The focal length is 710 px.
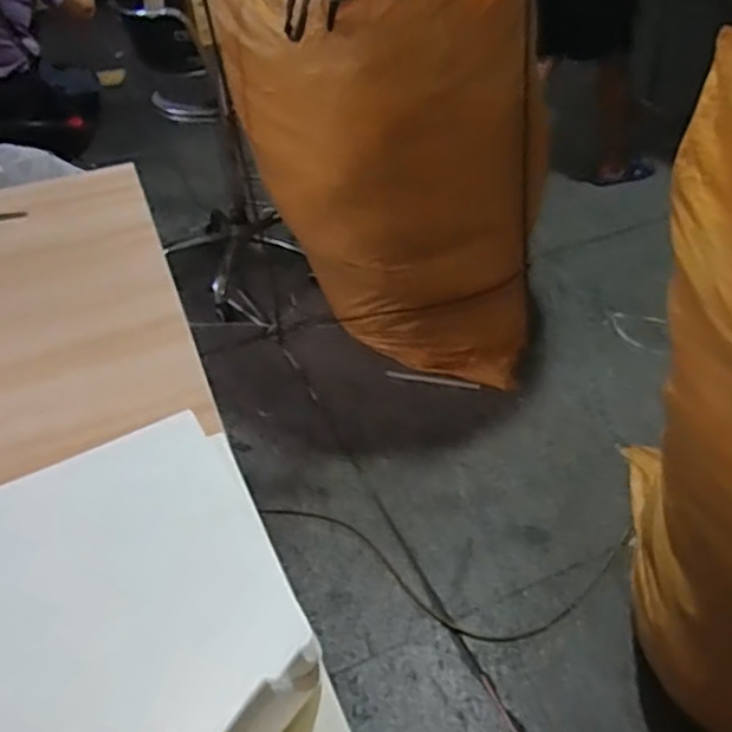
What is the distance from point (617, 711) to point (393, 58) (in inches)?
51.32

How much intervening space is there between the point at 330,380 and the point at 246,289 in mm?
454

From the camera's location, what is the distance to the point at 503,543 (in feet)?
5.024

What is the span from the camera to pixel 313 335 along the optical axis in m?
2.102

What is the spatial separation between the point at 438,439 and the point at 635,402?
506 mm

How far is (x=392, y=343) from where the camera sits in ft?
6.360

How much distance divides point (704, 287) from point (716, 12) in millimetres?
1827

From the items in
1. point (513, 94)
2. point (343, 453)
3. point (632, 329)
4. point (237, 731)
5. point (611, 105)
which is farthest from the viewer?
point (611, 105)

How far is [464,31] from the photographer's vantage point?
1468 millimetres

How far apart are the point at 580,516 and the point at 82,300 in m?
1.142

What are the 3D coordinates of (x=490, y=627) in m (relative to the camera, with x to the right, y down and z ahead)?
(0.237, 0.500, 1.377)

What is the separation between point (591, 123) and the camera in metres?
2.717

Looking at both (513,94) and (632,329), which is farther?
(632,329)

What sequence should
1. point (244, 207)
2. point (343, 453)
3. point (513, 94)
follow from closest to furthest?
point (513, 94), point (343, 453), point (244, 207)

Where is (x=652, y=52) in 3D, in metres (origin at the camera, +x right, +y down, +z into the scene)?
(0.997, -1.093, 2.482)

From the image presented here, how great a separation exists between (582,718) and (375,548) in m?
0.509

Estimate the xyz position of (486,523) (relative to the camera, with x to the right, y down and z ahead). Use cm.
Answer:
(26.5, 34.6, 157.9)

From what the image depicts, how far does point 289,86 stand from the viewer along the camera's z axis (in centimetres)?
154.2

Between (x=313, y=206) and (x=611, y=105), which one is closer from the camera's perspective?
(x=313, y=206)

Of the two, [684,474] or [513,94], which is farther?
[513,94]

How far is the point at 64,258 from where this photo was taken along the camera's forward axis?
976 mm

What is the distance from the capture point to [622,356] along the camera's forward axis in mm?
1930

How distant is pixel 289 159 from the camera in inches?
68.89
